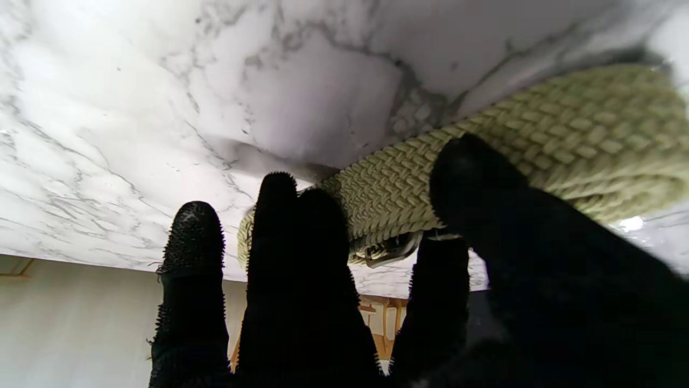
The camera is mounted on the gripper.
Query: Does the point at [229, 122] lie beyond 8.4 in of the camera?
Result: no
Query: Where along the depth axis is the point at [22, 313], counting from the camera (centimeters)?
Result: around 39.5 cm
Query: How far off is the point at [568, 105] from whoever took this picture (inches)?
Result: around 3.2 in
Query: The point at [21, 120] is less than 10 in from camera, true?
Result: yes
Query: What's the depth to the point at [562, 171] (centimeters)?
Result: around 8.0 cm
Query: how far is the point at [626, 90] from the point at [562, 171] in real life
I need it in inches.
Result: around 1.0 in
